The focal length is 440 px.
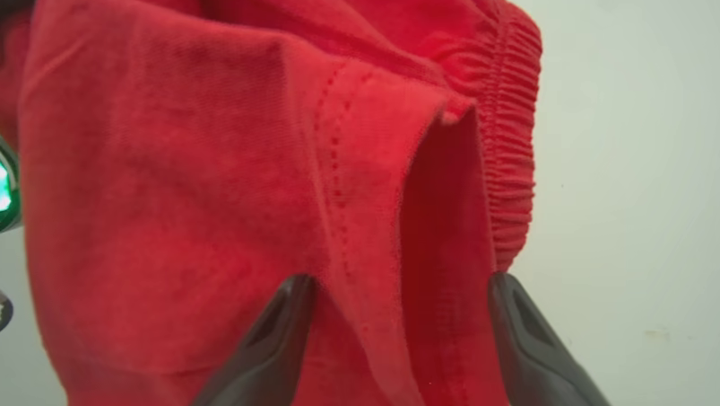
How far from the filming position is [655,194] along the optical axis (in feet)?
1.618

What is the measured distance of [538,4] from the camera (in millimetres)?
526

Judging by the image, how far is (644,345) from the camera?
557 millimetres

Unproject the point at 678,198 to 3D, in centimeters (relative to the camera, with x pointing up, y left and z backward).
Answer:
(1.0, -37.2, -47.5)

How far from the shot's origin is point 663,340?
53.3cm

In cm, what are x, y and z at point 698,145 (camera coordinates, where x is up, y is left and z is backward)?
(6.6, -36.7, -44.4)

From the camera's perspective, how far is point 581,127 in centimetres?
53.9

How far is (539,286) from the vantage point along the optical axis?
665mm

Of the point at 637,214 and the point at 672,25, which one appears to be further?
the point at 637,214

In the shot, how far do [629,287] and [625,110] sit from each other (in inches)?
9.31

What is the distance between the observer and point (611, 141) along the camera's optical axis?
51.6 cm

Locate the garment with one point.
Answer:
(247, 151)

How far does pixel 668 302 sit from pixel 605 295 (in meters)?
0.083

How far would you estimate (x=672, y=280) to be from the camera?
50.4 cm

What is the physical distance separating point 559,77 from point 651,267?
0.881ft

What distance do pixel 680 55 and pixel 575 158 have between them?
0.534 feet
